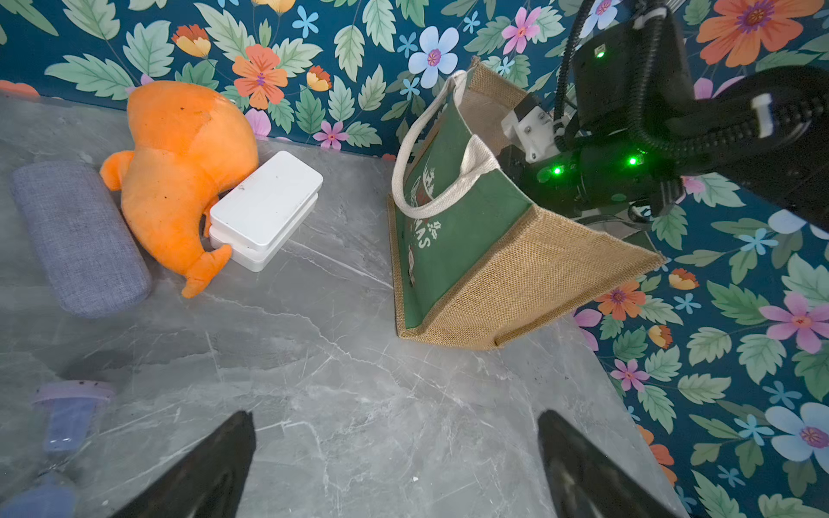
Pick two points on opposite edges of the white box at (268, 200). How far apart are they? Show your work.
Real span ≈ 13.6 cm
Endpoints: (231, 246), (302, 161)
Apparent span = √((302 − 231)² + (246 − 161)²) = 111 px
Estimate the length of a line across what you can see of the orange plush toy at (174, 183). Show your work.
Real span ≈ 17.8 cm
Endpoints: (153, 256), (203, 87)
Apparent span = √((203 − 153)² + (256 − 87)²) = 176 px
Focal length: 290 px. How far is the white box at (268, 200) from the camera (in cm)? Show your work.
Distance = focal length × real span ÷ apparent span = 290 × 13.6 ÷ 111 = 35.5 cm
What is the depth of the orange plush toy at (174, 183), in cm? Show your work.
Distance = focal length × real span ÷ apparent span = 290 × 17.8 ÷ 176 = 29.3 cm
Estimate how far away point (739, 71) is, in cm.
43.7
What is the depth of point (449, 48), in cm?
45.0
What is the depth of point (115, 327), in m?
0.258
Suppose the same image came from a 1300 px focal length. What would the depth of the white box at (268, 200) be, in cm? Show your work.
Distance = focal length × real span ÷ apparent span = 1300 × 13.6 ÷ 111 = 159.3 cm
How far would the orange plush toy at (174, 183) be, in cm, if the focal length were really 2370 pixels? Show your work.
Distance = focal length × real span ÷ apparent span = 2370 × 17.8 ÷ 176 = 239.7 cm
